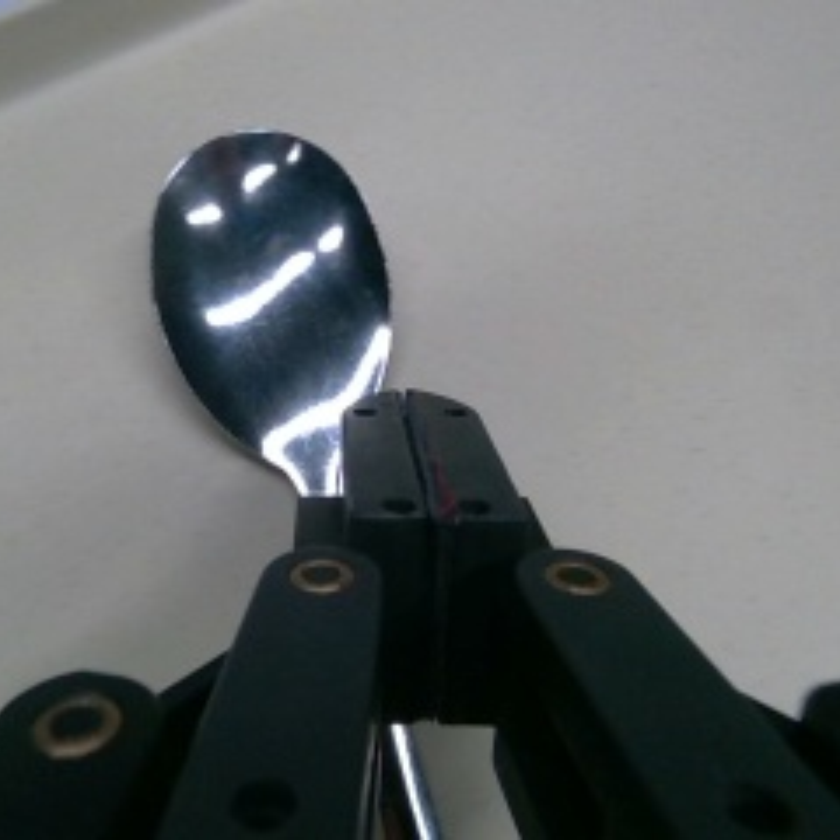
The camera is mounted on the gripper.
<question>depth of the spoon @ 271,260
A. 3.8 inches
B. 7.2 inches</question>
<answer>A.</answer>
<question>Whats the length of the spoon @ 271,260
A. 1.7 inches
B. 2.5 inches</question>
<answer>A.</answer>
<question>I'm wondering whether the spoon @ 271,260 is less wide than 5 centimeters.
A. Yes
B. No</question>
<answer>A.</answer>
